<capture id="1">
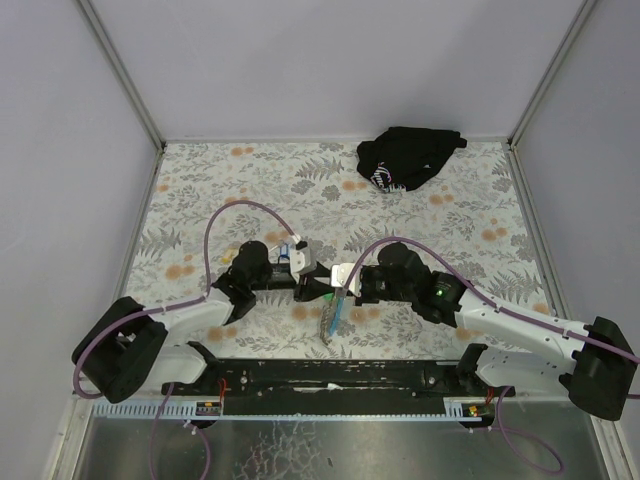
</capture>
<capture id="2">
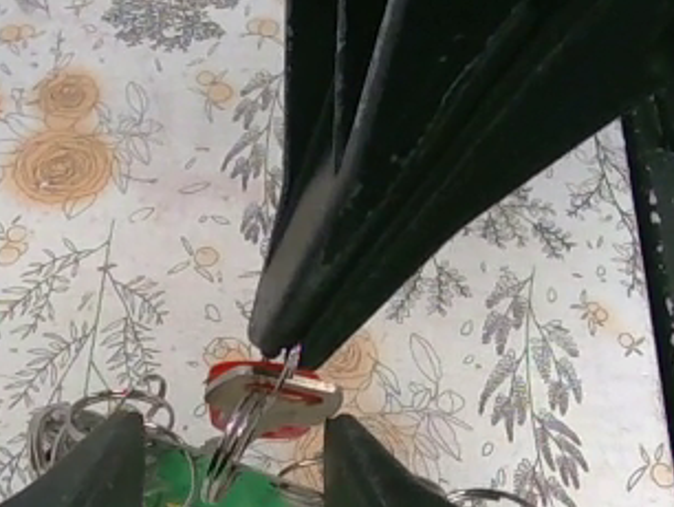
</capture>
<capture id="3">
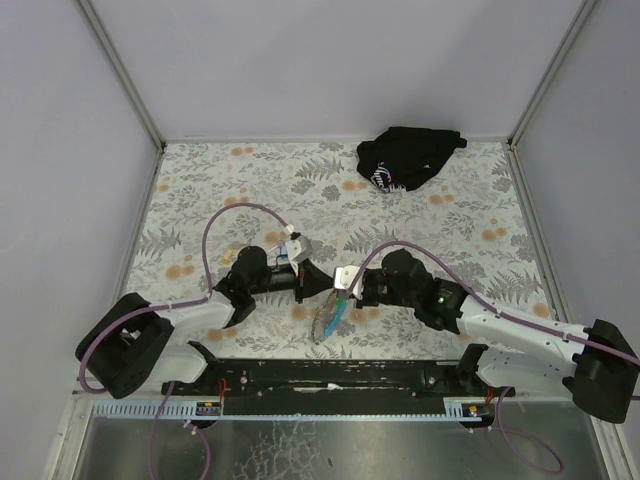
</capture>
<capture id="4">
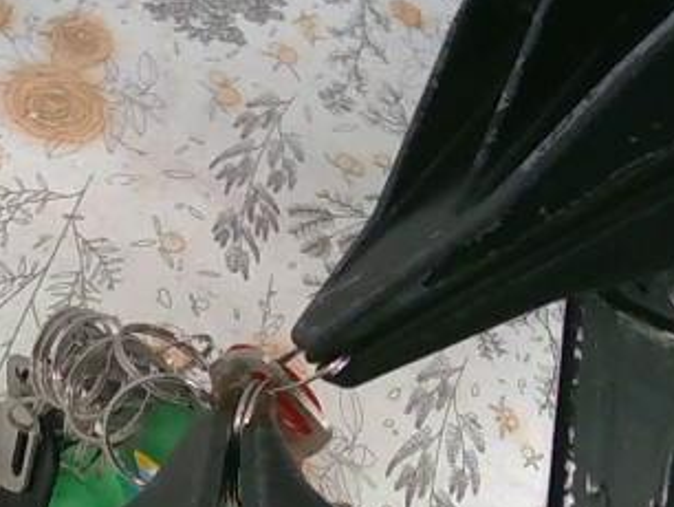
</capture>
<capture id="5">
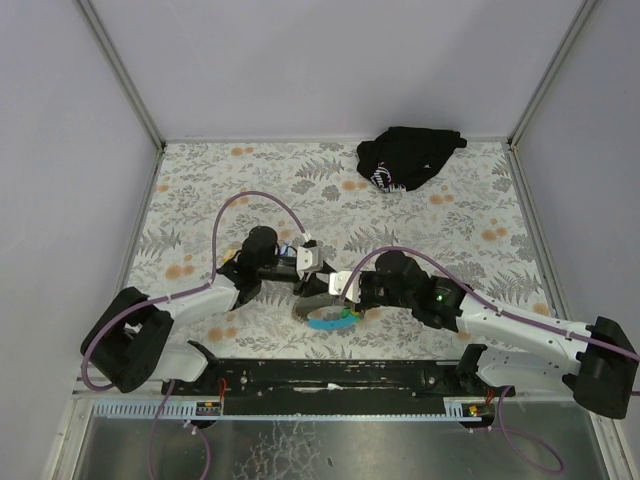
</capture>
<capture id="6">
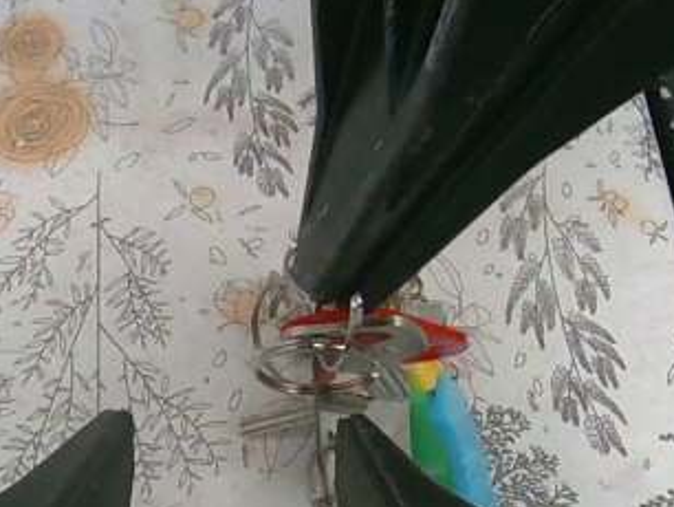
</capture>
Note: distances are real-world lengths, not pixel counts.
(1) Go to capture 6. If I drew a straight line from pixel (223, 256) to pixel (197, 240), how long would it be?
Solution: 12 mm
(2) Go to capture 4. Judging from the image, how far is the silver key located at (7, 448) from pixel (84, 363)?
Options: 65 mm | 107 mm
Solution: 65 mm
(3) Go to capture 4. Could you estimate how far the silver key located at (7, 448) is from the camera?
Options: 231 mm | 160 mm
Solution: 231 mm
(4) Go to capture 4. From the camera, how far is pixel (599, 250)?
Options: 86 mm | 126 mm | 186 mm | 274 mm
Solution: 126 mm
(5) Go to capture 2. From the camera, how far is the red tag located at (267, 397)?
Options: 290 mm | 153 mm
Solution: 153 mm
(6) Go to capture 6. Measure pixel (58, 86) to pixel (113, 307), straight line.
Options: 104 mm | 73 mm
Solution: 104 mm
